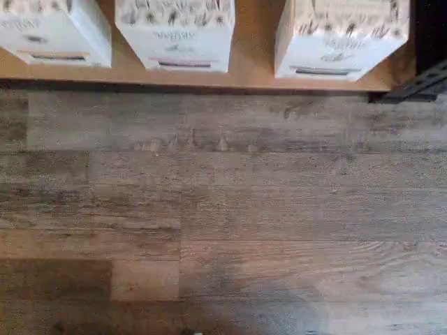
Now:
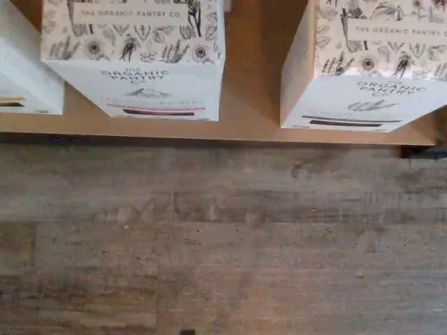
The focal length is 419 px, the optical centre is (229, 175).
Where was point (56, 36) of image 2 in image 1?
[126, 9]
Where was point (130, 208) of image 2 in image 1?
[160, 141]
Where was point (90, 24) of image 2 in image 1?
[147, 0]
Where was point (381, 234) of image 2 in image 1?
[351, 161]
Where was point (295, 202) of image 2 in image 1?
[286, 137]
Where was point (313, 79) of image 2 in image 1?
[293, 38]
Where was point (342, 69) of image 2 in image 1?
[312, 31]
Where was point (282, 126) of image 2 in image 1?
[276, 76]
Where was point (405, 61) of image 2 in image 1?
[352, 25]
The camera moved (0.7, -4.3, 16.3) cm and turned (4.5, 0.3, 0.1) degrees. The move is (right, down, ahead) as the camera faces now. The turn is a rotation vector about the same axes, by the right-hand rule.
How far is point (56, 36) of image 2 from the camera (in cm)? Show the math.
In image 1: (126, 9)
Lens distortion: small
Corrected for the turn = (126, 9) rotated by (-4.5, -0.3, -0.1) degrees = (126, 46)
Disparity in x = 126 - 56 = 70 px
Pixels from centre = 126 - 229 = -103 px
Depth = (focal length · move right - pixels from centre · move ahead) / disparity = (419 · 0.7 - (-103) · 16.3) / 70 = (293.3 - (-1678.9)) / 70 = 1972.2 / 70 = 28.2 cm
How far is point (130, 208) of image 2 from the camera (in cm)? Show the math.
In image 1: (160, 141)
Lens distortion: small
Corrected for the turn = (160, 141) rotated by (-4.5, -0.3, -0.1) degrees = (158, 174)
Disparity in y = 174 - 208 = -34 px
Pixels from centre = 174 - 175 = -1 px
Depth = (focal length · move down - pixels from centre · move ahead) / disparity = (419 · (-4.3) - (-1) · 16.3) / (-34) = (-1801.7 - (-16.3)) / (-34) = -1785.4 / (-34) = 52.5 cm
